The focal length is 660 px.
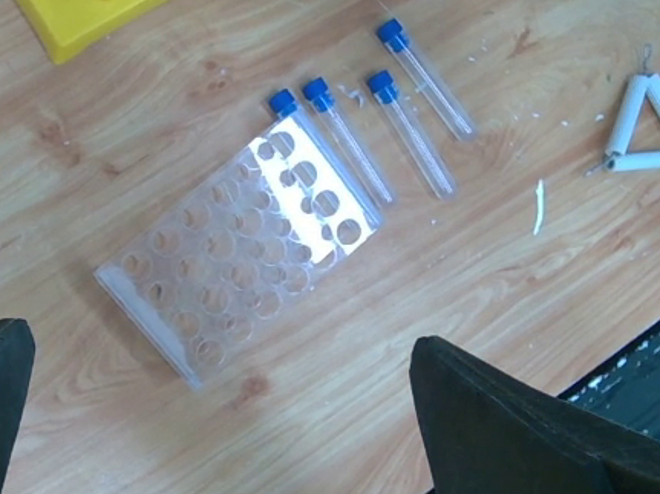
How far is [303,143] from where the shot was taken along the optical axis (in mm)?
359

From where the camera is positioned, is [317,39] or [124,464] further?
[317,39]

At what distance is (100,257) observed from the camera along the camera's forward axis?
33.2 centimetres

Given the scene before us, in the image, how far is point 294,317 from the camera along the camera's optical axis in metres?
0.375

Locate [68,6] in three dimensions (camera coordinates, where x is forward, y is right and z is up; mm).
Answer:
(310, -128, 119)

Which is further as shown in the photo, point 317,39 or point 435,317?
point 435,317

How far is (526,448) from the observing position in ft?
0.319

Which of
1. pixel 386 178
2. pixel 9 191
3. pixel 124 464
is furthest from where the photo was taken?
pixel 386 178

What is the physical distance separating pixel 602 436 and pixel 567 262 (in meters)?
0.364

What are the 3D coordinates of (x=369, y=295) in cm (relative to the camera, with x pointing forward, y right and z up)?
(39.1, 2.1, -2.8)

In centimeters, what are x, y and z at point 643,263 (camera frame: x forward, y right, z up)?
(46.4, 20.0, -1.1)

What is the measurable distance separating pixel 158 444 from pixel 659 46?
0.401 meters

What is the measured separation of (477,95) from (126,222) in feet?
0.727

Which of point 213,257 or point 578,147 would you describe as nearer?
point 213,257

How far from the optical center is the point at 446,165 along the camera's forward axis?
1.337 ft

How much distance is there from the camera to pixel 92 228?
1.082ft

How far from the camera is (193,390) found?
0.351m

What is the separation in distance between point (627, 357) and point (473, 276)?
12.7 centimetres

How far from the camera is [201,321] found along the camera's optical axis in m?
0.347

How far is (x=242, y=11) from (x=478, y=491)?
1.004ft

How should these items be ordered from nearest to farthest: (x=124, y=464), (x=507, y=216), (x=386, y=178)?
(x=124, y=464), (x=386, y=178), (x=507, y=216)

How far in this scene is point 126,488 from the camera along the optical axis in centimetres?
33.9

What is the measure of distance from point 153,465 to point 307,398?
9.3 cm
